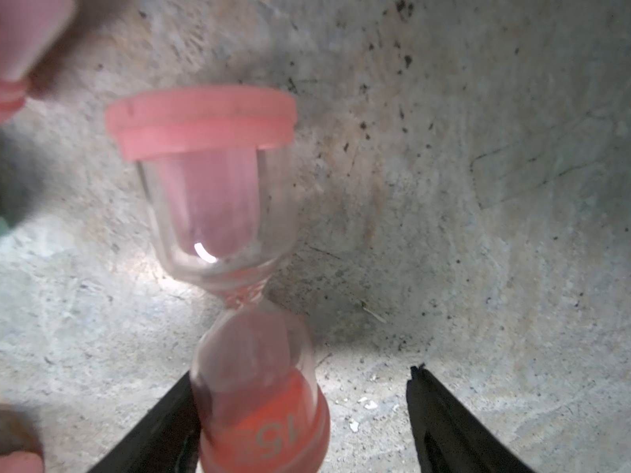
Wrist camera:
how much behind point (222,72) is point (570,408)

by 2.4 in

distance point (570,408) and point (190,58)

~8.7 in

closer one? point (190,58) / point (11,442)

Going with point (190,58).

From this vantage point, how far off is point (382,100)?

Around 3.5 in.

